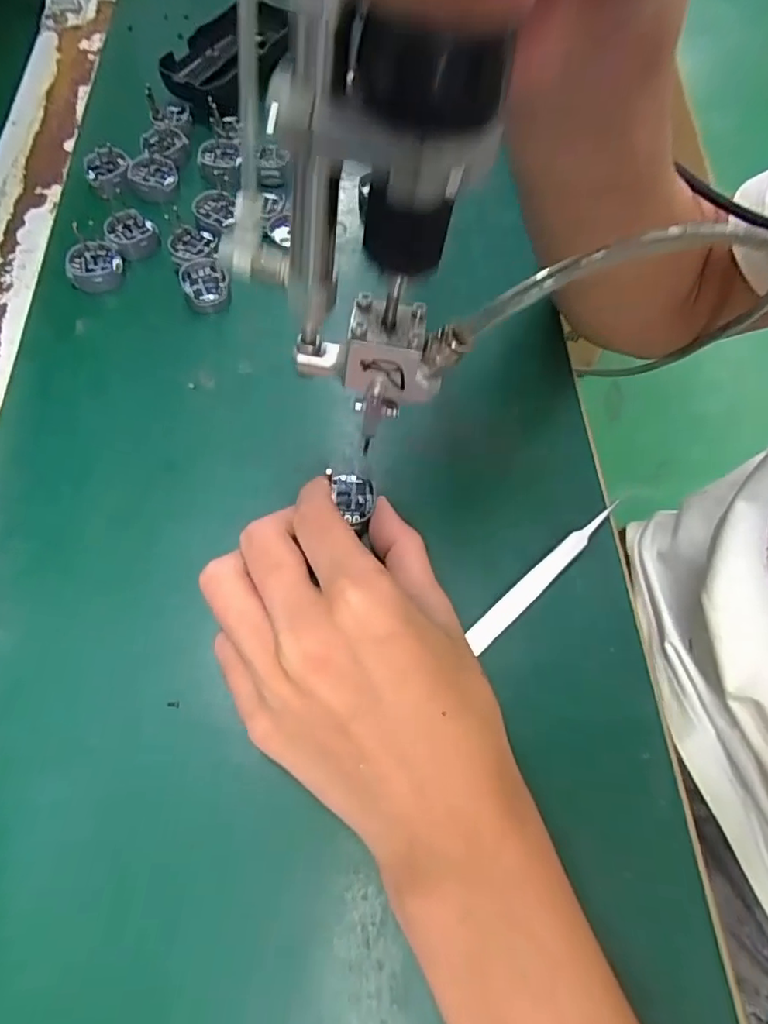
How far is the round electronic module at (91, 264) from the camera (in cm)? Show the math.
Edges: (64, 267), (124, 267)
Physical size ≈ 3.4 cm
Size in the image = 124 − 64 = 60 px
Focal length ≈ 580 px
Depth = focal length × physical size ÷ size in the image = 580 × 3.4 ÷ 60 = 32.9 cm
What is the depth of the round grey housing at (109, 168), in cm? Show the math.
Edges: (107, 144), (107, 197)
Physical size ≈ 3.3 cm
Size in the image = 197 − 144 = 53 px
Depth = focal length × physical size ÷ size in the image = 580 × 3.3 ÷ 53 = 36.1 cm
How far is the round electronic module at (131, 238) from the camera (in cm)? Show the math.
Edges: (110, 215), (153, 253)
Physical size ≈ 3.3 cm
Size in the image = √((153 − 110)² + (253 − 215)²) = 57 px
Depth = focal length × physical size ÷ size in the image = 580 × 3.3 ÷ 57 = 33.6 cm
